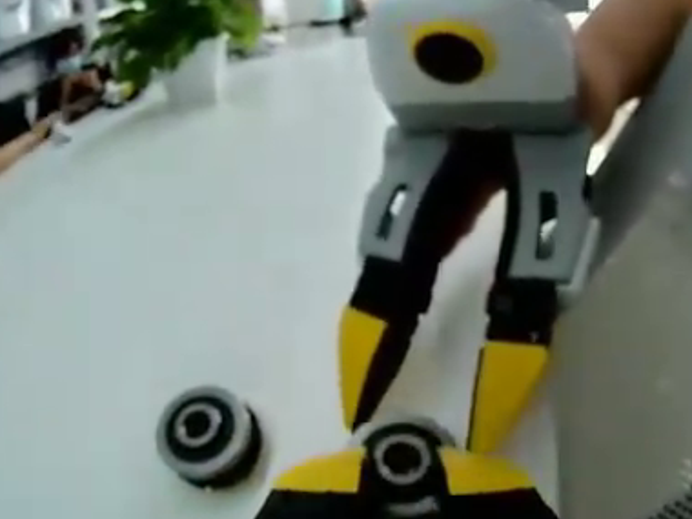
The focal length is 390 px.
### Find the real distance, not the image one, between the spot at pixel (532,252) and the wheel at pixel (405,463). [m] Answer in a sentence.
The distance separating the spot at pixel (532,252) and the wheel at pixel (405,463) is roughly 0.086 m.

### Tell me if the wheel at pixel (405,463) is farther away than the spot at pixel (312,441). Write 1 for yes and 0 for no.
0

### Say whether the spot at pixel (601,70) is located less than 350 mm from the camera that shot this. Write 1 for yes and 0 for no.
1

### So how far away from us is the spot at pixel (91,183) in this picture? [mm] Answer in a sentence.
The spot at pixel (91,183) is at a depth of 444 mm.

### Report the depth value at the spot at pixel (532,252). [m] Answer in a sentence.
The distance between the lens and the spot at pixel (532,252) is 0.120 m.

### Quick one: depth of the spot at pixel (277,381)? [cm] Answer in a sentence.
The spot at pixel (277,381) is at a depth of 17.4 cm.

